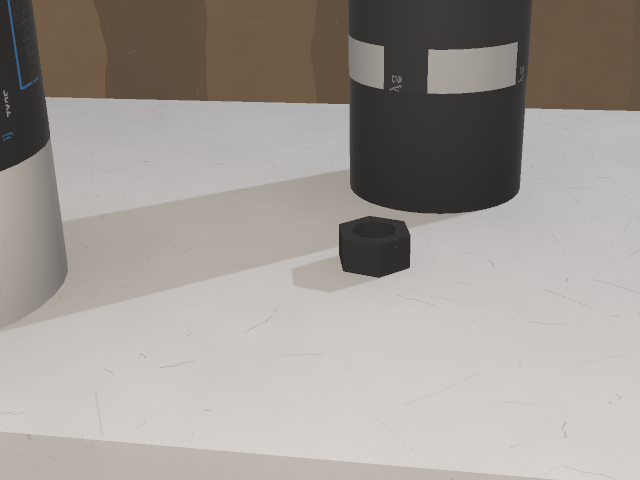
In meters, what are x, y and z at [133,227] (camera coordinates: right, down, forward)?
(-0.060, -0.004, 0.300)

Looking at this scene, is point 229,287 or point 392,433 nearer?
point 392,433

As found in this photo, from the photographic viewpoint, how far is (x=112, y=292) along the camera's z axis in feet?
0.840

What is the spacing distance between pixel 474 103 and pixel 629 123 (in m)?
0.136

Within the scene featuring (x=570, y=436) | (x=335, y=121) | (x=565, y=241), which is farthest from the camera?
(x=335, y=121)

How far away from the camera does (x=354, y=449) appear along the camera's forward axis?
18.7cm

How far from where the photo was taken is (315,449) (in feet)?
0.614

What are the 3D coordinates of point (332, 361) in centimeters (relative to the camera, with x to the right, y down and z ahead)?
(0.3, 2.9, 21.9)

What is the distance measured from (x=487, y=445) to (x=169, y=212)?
158 mm

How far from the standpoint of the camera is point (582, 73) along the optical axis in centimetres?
71.7

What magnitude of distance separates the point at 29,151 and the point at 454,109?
5.10 inches

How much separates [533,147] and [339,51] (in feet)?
1.204

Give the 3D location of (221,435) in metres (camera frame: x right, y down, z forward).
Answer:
(-0.020, 0.040, 0.192)

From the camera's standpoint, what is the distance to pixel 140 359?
0.728 feet

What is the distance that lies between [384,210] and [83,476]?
0.481 ft

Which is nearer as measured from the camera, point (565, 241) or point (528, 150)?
point (565, 241)

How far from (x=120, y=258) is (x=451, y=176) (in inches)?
4.23

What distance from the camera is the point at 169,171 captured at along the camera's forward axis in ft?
1.155

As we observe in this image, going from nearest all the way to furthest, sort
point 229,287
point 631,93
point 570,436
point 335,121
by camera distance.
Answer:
point 570,436
point 229,287
point 335,121
point 631,93

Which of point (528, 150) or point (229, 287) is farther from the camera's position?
point (528, 150)

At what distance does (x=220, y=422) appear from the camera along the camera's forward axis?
7.74 inches

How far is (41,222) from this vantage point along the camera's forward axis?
246mm

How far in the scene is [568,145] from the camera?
0.372 meters
